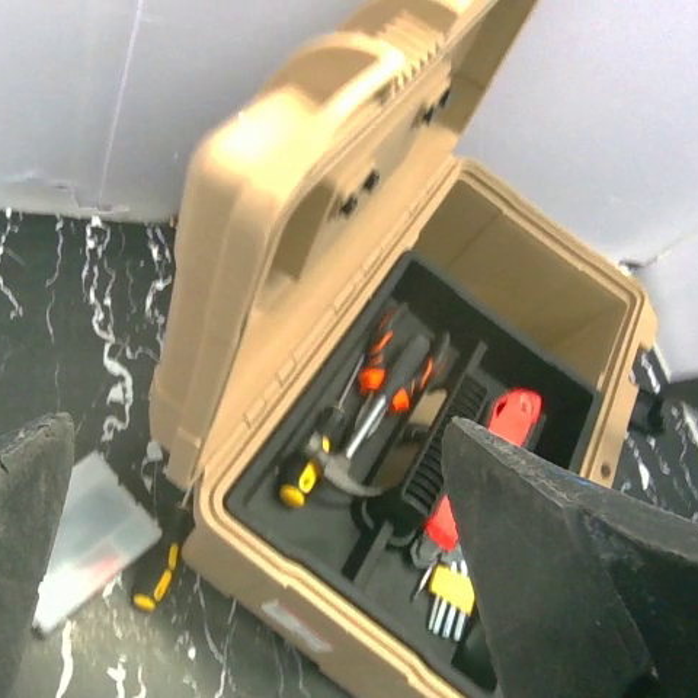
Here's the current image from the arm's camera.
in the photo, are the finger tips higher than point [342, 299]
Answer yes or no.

No.

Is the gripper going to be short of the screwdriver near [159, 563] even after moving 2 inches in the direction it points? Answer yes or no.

Yes

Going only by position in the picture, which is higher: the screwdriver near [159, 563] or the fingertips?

In the picture, the fingertips appear higher than the screwdriver near [159, 563].

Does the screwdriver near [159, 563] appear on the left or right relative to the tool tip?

The screwdriver near [159, 563]? left.

